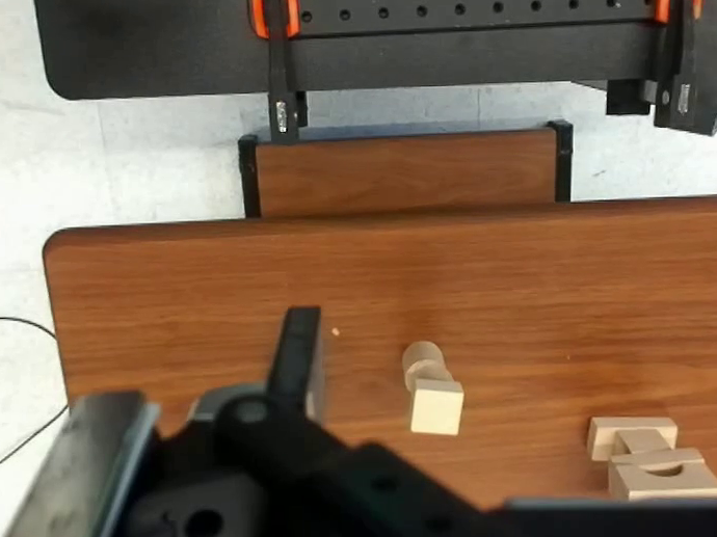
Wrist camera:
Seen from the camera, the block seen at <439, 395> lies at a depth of 18.5in.
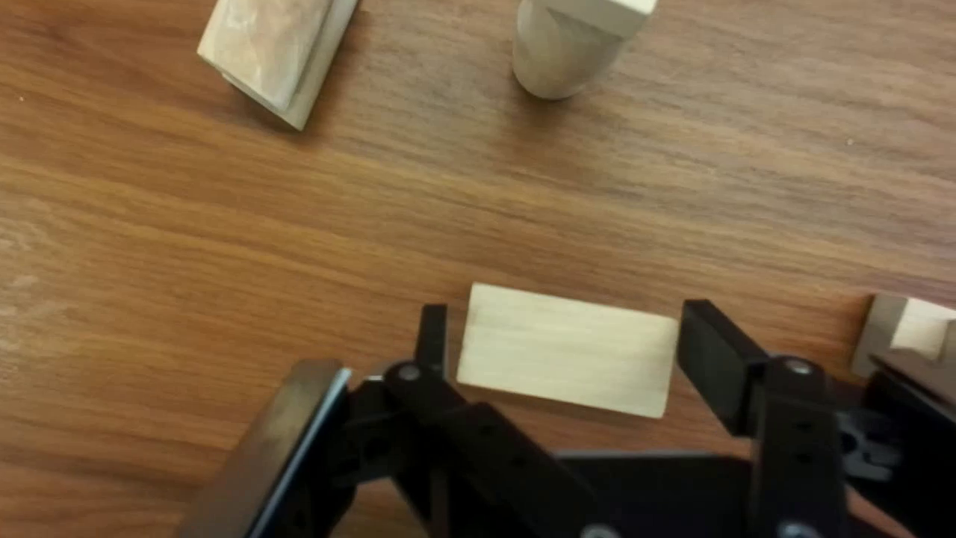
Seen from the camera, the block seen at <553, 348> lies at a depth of 6.5in.
